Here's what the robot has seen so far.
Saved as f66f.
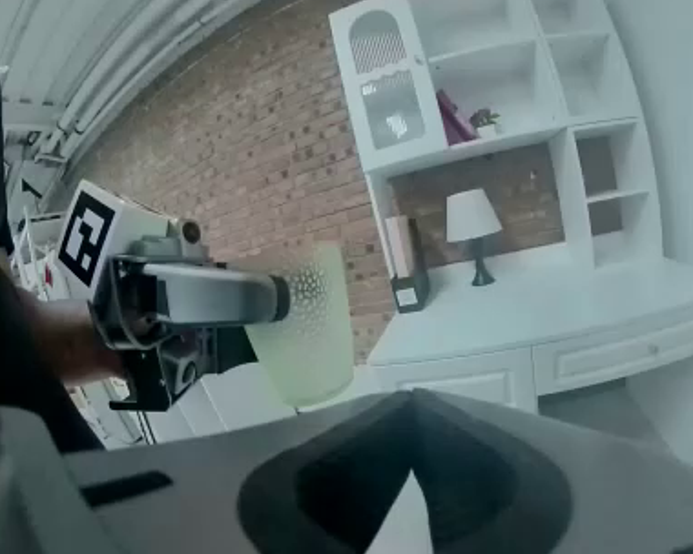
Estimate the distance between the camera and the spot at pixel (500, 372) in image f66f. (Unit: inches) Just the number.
21.7

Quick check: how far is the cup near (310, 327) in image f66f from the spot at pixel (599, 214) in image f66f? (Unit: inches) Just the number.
48.5

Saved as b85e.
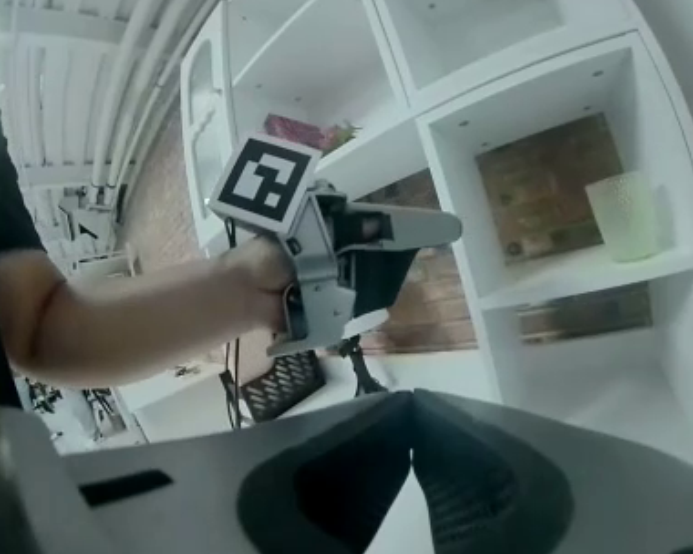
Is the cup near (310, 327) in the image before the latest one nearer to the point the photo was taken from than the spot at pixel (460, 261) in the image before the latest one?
Yes

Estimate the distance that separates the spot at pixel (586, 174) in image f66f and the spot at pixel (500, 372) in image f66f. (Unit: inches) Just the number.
35.2

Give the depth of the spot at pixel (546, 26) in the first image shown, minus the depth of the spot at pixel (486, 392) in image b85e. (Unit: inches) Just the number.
5.8

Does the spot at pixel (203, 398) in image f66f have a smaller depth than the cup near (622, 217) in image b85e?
No

